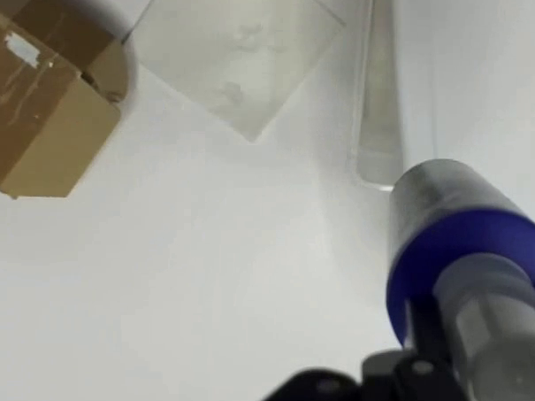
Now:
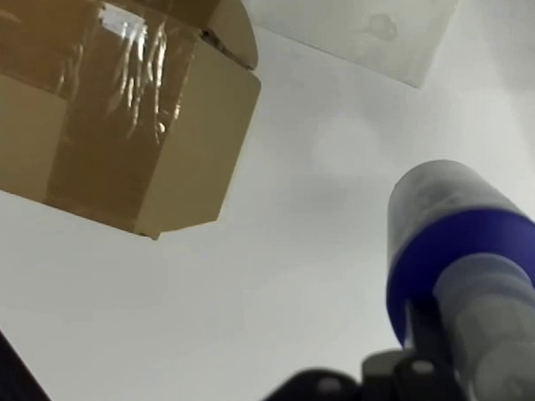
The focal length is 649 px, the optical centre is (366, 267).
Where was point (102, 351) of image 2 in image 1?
out of view
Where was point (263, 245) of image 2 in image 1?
[104, 220]
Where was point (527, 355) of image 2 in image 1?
moved
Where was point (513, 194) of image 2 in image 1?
[306, 237]
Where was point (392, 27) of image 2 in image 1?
[241, 95]
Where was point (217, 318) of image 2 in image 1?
[55, 262]
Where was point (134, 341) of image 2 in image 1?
out of view
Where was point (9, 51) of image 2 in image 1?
out of view
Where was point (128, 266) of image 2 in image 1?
out of view
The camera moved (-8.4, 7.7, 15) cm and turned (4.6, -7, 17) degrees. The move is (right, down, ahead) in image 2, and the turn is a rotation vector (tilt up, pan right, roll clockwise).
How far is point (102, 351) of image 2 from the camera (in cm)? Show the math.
Match in image 1: out of view, so can't triangulate
Estimated depth ≈ 44.3 cm
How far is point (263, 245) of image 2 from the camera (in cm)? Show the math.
Match in image 1: (104, 220)
Lens distortion: small
With the camera's turn undone = (104, 220) rotated by (-4.6, 7, -17) degrees = (196, 337)
Disparity in y = 337 - 245 = 92 px
Pixels from centre = 337 - 267 = 70 px
Depth = (focal length × move down - pixels from centre × move ahead) / disparity = (649 × 7.7 - 70 × 15) / 92 = (4997.3 - 1050) / 92 = 3947.3 / 92 = 42.9 cm
